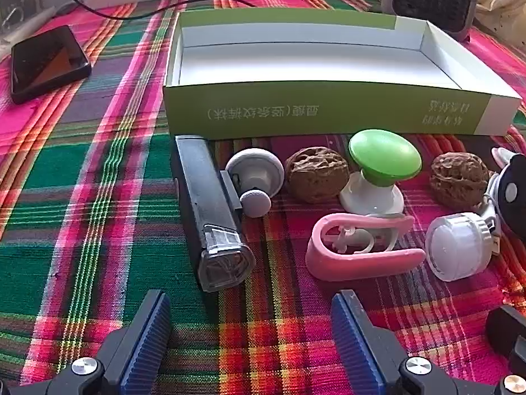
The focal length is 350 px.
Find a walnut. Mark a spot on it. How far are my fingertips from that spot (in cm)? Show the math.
Where the fingertips would meet: pixel (250, 301), depth ≈ 13.1 cm
Walnut: pixel (317, 172), depth ≈ 14.3 cm
Forward = object depth - fingertip depth = 14.3 - 13.1 = 1.2 cm
Right of the fingertips ≈ 2.8 cm
Down from the fingertips ≈ -5.1 cm
Distance = √(forward² + right² + down²) = √(1.2² + 2.8² + (-5.1)²) = 5.9 cm
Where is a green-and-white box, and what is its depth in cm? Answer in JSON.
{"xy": [424, 88], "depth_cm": 17.3}
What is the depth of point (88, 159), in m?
0.182
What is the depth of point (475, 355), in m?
0.107
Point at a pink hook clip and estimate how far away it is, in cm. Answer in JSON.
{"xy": [330, 266], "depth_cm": 12.3}
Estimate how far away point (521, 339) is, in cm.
9.1
